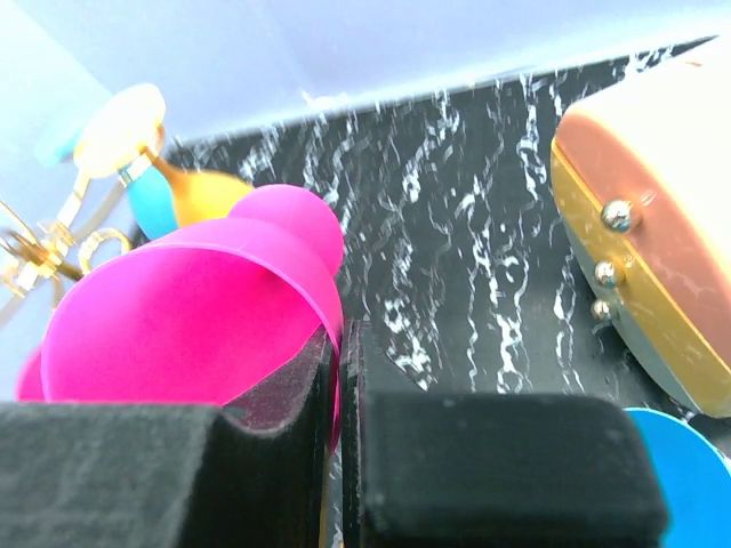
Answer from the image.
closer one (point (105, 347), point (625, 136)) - Point (105, 347)
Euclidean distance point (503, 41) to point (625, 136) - 46.0 centimeters
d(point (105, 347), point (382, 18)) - 64.3 centimeters
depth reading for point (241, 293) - 18.4 centimeters
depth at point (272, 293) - 19.1 centimeters
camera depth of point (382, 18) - 63.7 centimeters
